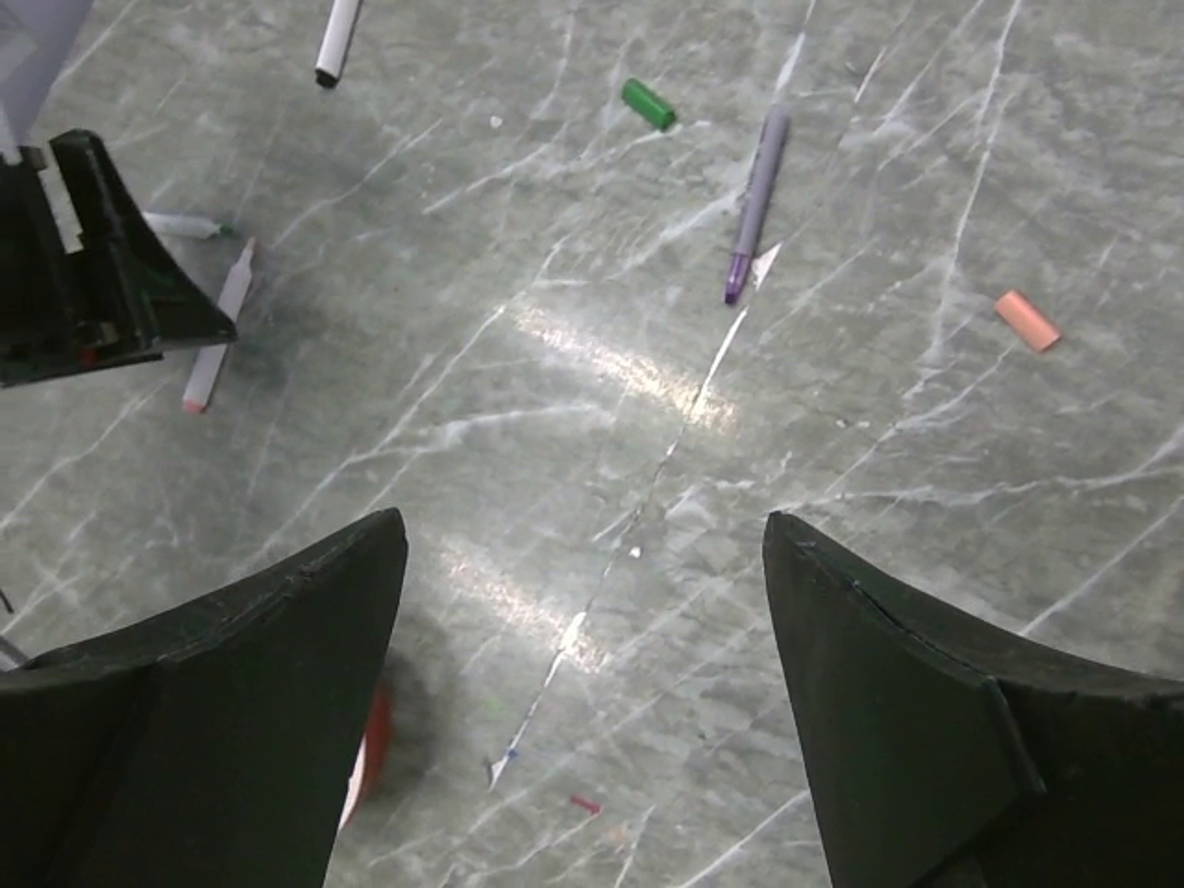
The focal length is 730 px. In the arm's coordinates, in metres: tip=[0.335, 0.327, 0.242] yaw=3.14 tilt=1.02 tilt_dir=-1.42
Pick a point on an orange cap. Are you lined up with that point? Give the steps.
Orange cap: pixel (1027, 320)
Where the gripper would land if lowered vertically: (711, 533)
Error right in the image ≈ 0.149 m
Error up in the image ≈ 0.096 m
Image right, in the arm's axes = (cos(yaw), sin(yaw)) = (cos(3.14), sin(3.14)) = (-1.000, 0.002)
Image up, in the arm's axes = (-sin(yaw), cos(yaw)) = (-0.002, -1.000)
Move = error right * image right + error up * image up = 0.149 * (-1.000, 0.002) + 0.096 * (-0.002, -1.000) = (-0.149, -0.096) m
Goal = tip + move = (0.335, 0.327) + (-0.149, -0.096) = (0.186, 0.231) m
Distance to move = sqrt((-0.149)^2 + (-0.096)^2) = 0.177 m
Lined up (within 0.02 m)? 0.177 >= 0.02, so no
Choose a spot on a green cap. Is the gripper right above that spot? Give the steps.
Green cap: pixel (646, 102)
Where the gripper would land if lowered vertically: (711, 533)
Error right in the image ≈ -0.028 m
Error up in the image ≈ 0.229 m
Image right, in the arm's axes = (cos(yaw), sin(yaw)) = (cos(3.14), sin(3.14)) = (-1.000, 0.002)
Image up, in the arm's axes = (-sin(yaw), cos(yaw)) = (-0.002, -1.000)
Move = error right * image right + error up * image up = -0.028 * (-1.000, 0.002) + 0.229 * (-0.002, -1.000) = (0.028, -0.229) m
Goal = tip + move = (0.335, 0.327) + (0.028, -0.229) = (0.363, 0.098) m
Distance to move = sqrt(0.028^2 + (-0.229)^2) = 0.231 m
Lined up (within 0.02 m)? 0.231 >= 0.02, so no
